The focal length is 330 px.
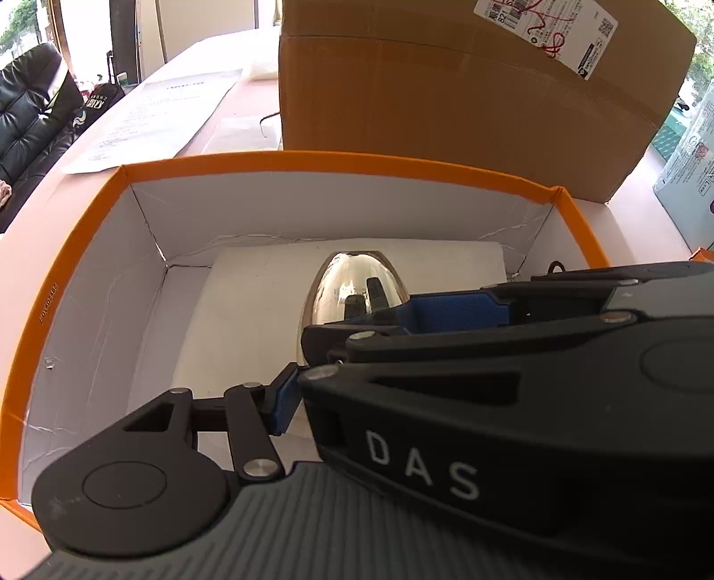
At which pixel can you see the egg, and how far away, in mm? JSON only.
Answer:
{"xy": [353, 286], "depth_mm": 146}

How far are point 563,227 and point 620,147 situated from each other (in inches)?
9.00

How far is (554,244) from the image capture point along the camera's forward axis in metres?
0.198

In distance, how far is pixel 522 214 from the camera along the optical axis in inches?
8.02

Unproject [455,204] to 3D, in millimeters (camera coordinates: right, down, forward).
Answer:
(62, -55, 202)

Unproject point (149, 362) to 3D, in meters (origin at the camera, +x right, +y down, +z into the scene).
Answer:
(-0.146, 0.050, 0.197)

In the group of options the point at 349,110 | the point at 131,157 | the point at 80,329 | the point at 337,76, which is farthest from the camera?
the point at 131,157

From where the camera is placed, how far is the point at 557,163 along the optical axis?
0.306 meters

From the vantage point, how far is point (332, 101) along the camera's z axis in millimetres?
243

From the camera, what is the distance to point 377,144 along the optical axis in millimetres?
287

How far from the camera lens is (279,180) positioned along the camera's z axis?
187mm

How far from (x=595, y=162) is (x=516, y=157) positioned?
0.113m

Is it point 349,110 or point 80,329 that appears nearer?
point 80,329

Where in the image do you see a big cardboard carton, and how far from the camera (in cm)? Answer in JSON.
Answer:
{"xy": [469, 89], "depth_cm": 23.5}

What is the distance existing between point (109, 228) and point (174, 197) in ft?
0.159

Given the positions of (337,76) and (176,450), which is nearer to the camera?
(176,450)

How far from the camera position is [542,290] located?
109mm

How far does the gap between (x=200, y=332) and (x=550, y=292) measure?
17.7 centimetres

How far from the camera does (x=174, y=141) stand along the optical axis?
0.344 metres

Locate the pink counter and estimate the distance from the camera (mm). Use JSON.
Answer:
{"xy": [634, 223], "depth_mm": 353}
